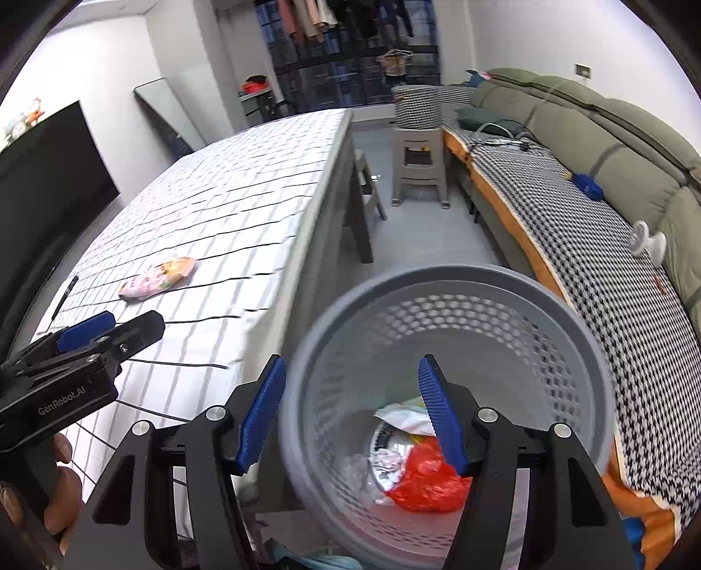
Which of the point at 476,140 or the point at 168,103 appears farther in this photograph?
the point at 168,103

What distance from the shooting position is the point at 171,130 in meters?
1.615

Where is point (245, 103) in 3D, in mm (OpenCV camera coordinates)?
(-1163, -2144, 2201)

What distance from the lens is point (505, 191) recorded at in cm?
83.2

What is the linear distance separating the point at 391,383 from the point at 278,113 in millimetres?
3547

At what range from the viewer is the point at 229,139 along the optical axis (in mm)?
874

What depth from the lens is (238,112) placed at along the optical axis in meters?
1.969

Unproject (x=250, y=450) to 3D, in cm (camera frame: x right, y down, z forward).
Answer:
(-3.0, 4.4, 6.6)

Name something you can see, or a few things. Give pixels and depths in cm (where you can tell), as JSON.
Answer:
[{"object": "grey stool", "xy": [419, 171], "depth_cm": 145.4}, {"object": "grey perforated trash basket", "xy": [587, 351]}, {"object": "black TV", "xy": [40, 176]}, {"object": "red plastic bag", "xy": [421, 482], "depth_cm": 26.8}]

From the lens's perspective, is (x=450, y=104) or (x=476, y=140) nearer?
(x=476, y=140)

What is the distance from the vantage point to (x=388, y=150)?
2290 millimetres

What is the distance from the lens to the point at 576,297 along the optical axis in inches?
19.86

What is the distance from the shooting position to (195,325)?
0.216 metres

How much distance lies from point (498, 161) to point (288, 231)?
1.099 meters

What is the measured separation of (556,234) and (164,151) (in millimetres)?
2671

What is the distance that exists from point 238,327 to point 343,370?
0.354 feet

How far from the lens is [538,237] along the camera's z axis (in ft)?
2.170

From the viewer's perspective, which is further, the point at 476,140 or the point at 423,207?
the point at 423,207
